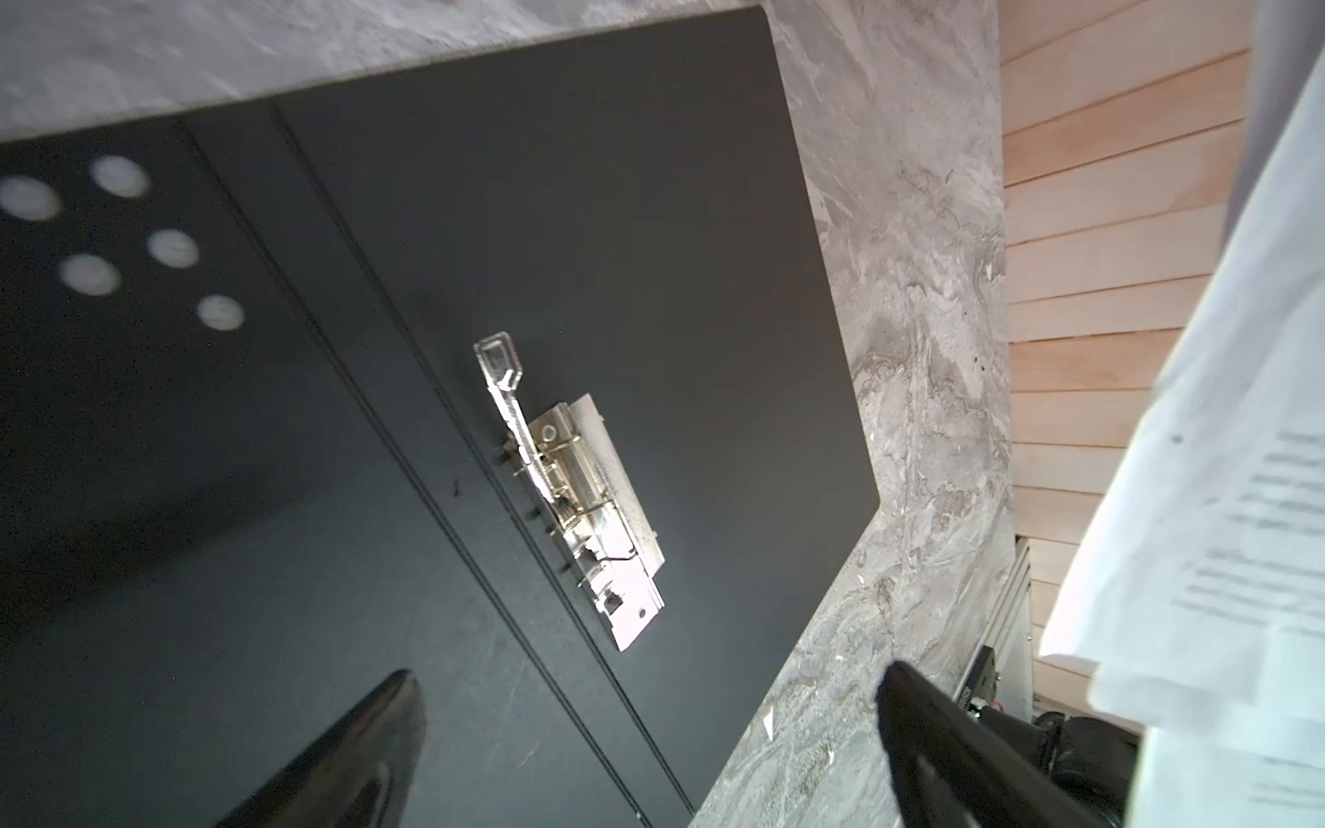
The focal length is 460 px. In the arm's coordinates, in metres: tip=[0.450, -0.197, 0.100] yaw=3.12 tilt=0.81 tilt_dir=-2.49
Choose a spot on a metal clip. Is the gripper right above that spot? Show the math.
Metal clip: pixel (563, 452)
Spot straight below the gripper: (487, 585)
Error right in the image: about 0.027 m
Error up in the image: about 0.042 m
Image right, in the arm's axes = (cos(yaw), sin(yaw)) = (cos(3.12), sin(3.12)) = (-1.000, 0.022)
Image up, in the arm's axes = (-sin(yaw), cos(yaw)) = (-0.022, -1.000)
Move = error right * image right + error up * image up = 0.027 * (-1.000, 0.022) + 0.042 * (-0.022, -1.000) = (-0.028, -0.041) m
Target = tip + move = (0.450, -0.197) + (-0.028, -0.041) = (0.422, -0.238) m
Distance to move = sqrt((-0.028)^2 + (-0.041)^2) = 0.050 m
Lined up (within 0.02 m)? 0.050 >= 0.02, so no
